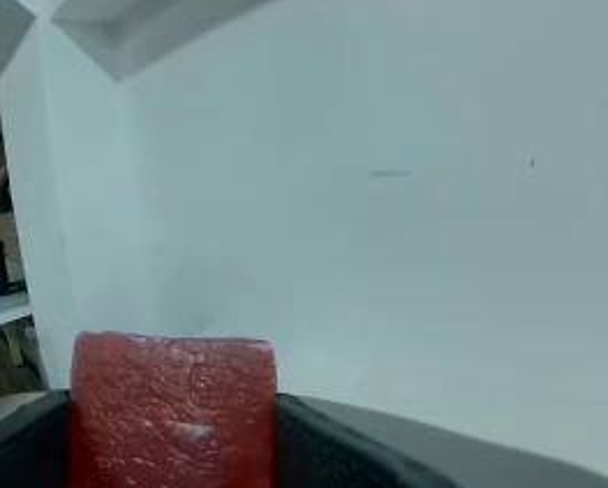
Estimate the distance that separates the surface at (102,31) and the surface at (306,19). Answer in centimetres.
=> Somewhere around 53.8 cm.
For the surface at (68,255) and the surface at (465,28), whose distance to the camera is larger?
=> The surface at (68,255) is the more distant one.
Farther one, the surface at (102,31) or the surface at (306,19)?
=> That's the surface at (102,31).
Tell me: the surface at (484,380) or the surface at (211,371), which is nearer the camera?
=> That would be the surface at (211,371).
Measure how far the surface at (68,255) and the surface at (484,380) are from each other. Answer in centimetres.
=> Roughly 77.4 cm.
In this picture, how far from the camera is the surface at (250,234) (centimetres)?
=> Somewhere near 60.7 cm.
